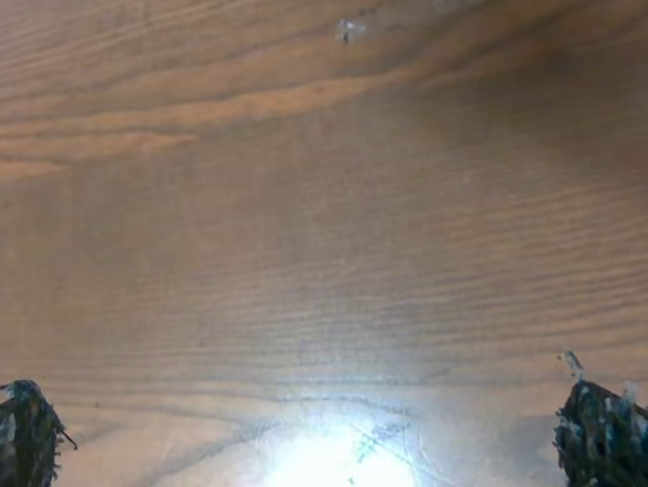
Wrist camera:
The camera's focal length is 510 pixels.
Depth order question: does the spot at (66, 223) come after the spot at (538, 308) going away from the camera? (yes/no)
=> yes
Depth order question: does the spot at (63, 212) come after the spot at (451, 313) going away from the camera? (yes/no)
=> yes
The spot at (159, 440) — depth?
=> 318 mm
